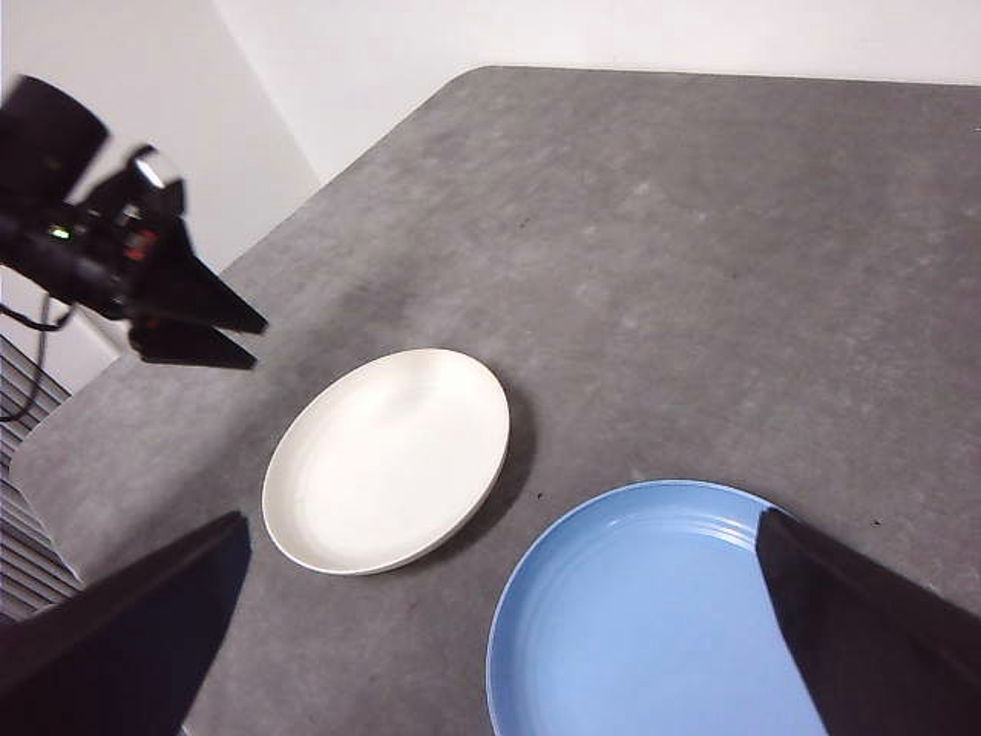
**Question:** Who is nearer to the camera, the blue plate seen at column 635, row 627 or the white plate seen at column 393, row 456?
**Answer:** The blue plate

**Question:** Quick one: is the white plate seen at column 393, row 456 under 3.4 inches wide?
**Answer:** No

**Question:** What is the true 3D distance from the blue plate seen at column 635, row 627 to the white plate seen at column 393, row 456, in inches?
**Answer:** About 9.1 inches

